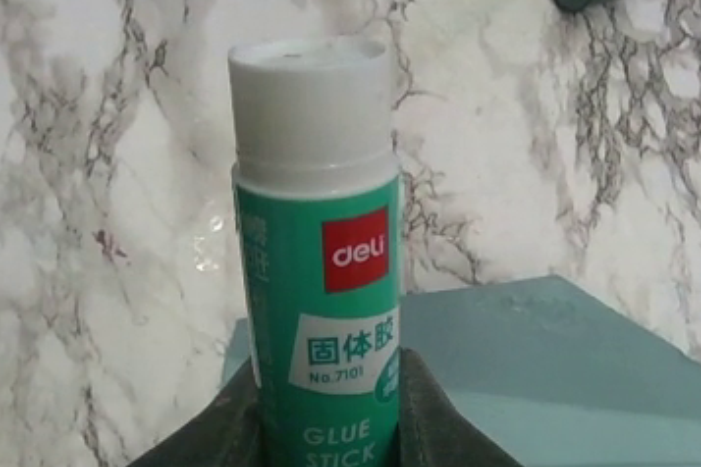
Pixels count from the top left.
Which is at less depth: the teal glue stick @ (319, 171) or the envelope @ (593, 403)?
the teal glue stick
